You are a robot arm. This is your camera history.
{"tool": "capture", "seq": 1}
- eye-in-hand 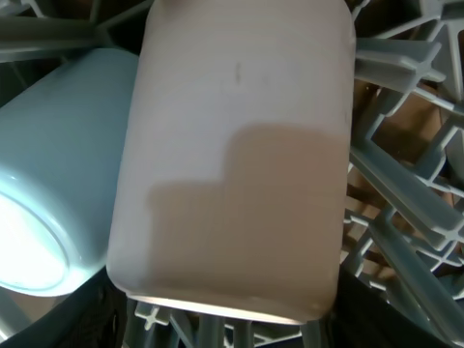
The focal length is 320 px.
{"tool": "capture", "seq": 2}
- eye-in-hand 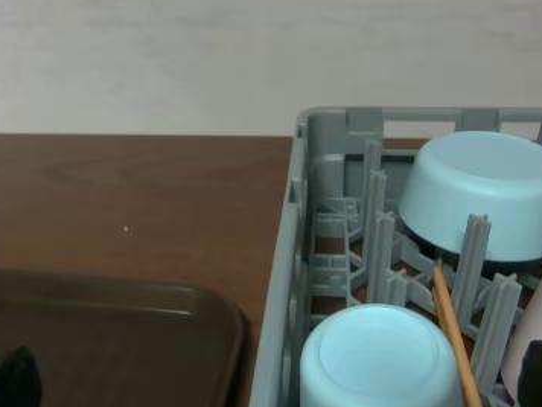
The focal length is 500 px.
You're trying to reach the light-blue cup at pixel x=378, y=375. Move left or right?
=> right
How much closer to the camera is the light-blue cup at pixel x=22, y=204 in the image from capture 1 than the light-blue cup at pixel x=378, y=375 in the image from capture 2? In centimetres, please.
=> 8.9
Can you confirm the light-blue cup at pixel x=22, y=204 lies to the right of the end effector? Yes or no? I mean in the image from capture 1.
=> no
